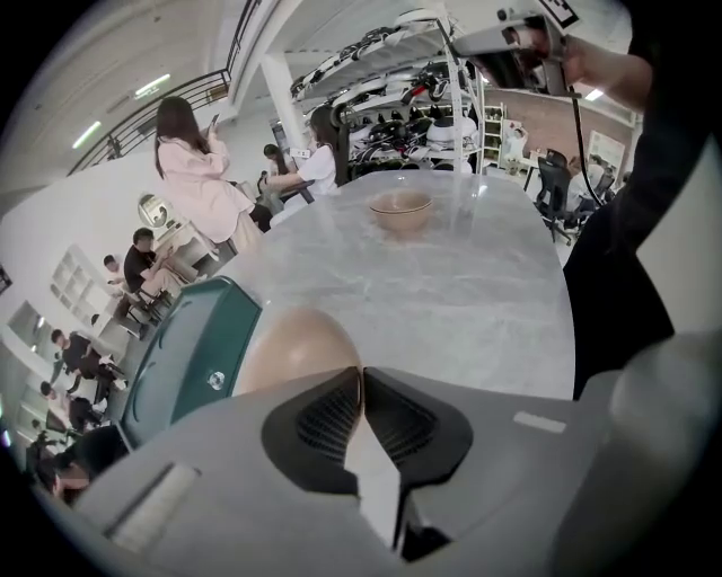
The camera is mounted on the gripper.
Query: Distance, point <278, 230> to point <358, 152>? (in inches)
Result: roughly 59 in
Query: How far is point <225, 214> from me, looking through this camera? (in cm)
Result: roughly 78 cm
